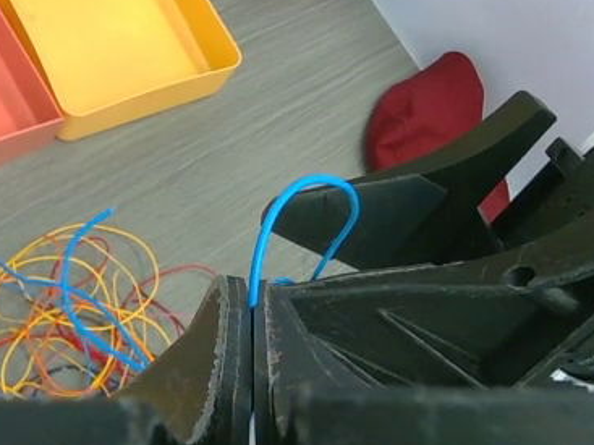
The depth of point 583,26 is 0.678 m.
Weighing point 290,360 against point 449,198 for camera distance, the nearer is point 290,360.
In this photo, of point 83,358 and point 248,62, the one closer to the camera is point 83,358.
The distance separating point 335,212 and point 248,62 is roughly 0.448 m.
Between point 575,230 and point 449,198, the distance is 0.068 m.
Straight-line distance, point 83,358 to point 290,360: 0.454 m.
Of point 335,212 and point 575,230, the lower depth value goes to point 575,230.
